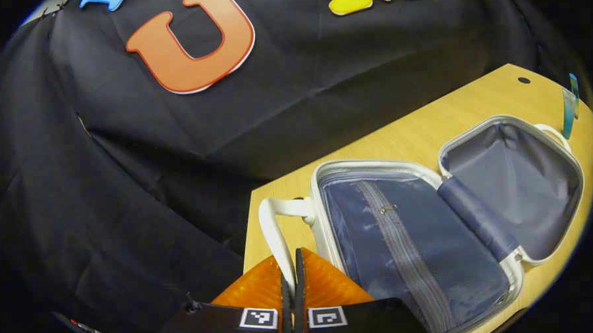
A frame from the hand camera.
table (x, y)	(401, 134)
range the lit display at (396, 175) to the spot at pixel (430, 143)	Not in view.
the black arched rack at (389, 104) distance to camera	Can't see any black arched rack.
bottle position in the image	Not in view.
